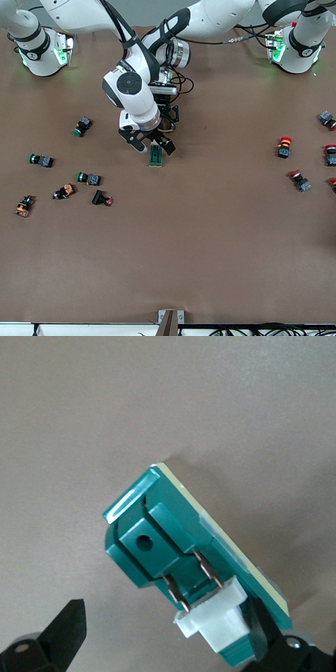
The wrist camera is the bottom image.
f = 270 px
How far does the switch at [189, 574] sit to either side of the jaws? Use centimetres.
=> right 1.4
